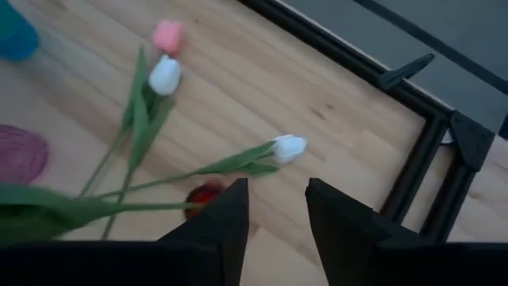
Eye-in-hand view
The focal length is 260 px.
The distance separating the white tulip at (164, 76) from the fingertips is 25.5 cm.
From the viewpoint of this photo, the stem at (119, 139) is 31.9 cm away.
Relative to the jaws, the side-to-side position of the stem at (119, 139) is 18.1 cm left.
